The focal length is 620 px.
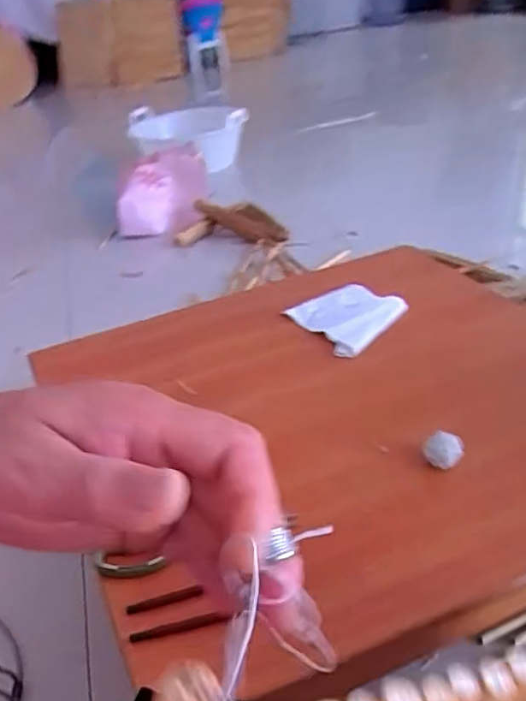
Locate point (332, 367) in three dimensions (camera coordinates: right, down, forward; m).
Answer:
(0.093, 0.032, 0.868)

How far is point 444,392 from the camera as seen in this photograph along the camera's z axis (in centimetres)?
76.5

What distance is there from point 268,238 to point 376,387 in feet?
3.73

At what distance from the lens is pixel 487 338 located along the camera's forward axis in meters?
0.89

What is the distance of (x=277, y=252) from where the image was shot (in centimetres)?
181.2

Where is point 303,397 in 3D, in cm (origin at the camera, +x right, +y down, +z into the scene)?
(5.2, 6.9, 82.8)

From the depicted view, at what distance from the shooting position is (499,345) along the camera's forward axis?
2.866 feet

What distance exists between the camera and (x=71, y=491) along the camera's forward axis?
17.6 centimetres

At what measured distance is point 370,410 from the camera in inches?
30.08

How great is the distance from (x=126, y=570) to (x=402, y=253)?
826 mm

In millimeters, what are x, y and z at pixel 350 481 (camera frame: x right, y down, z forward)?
(96, 149, 674)

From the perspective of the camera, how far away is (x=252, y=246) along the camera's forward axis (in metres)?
1.91

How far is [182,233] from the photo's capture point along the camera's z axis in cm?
196.0

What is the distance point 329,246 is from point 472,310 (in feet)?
3.32

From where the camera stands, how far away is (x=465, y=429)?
70.4 cm
